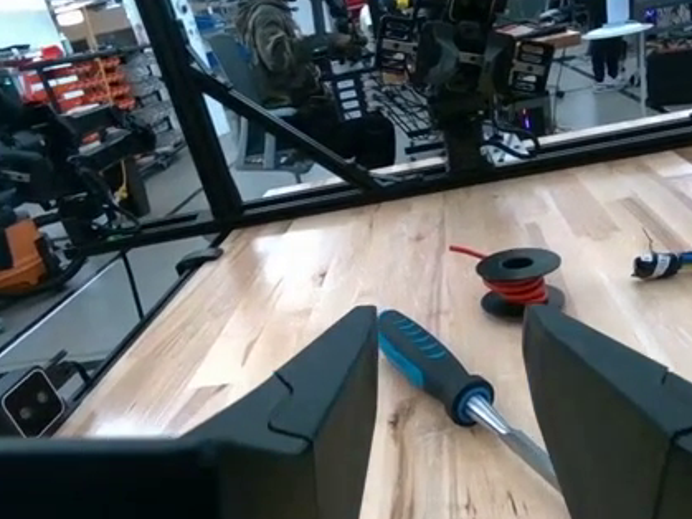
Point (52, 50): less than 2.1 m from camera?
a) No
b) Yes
a) No
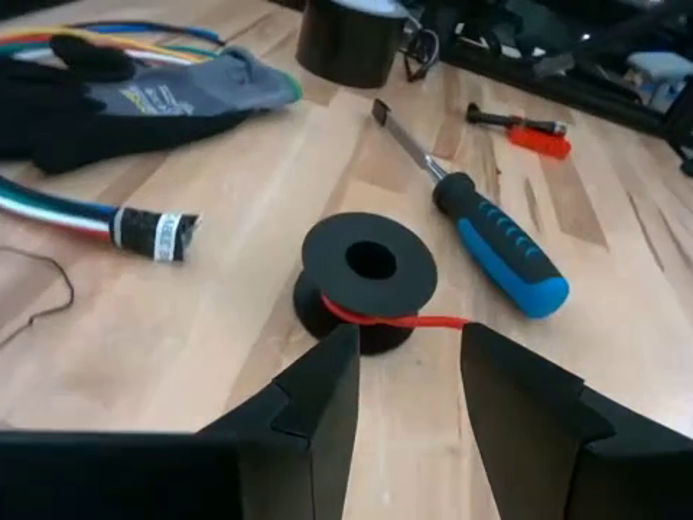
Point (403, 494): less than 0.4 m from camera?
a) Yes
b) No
a) Yes
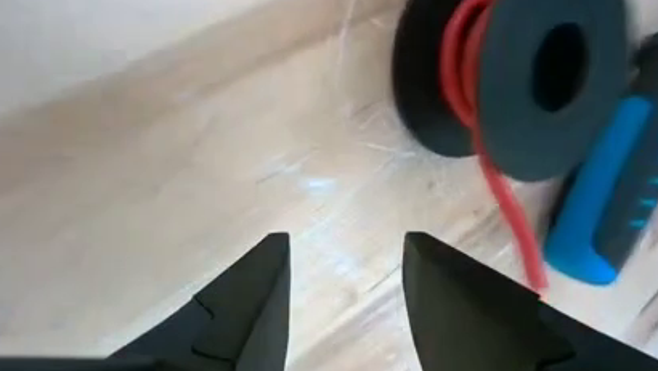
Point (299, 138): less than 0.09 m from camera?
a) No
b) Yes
a) No
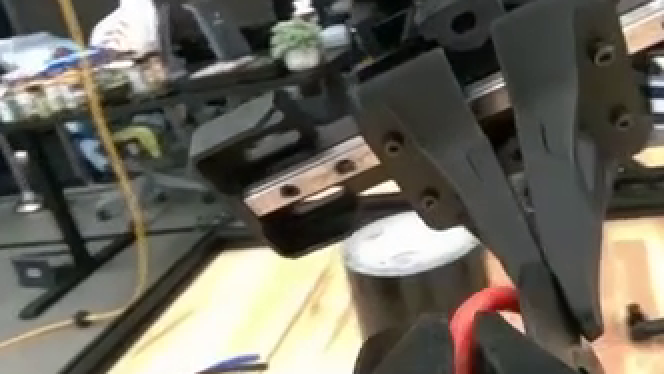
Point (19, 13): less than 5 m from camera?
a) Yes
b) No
a) Yes
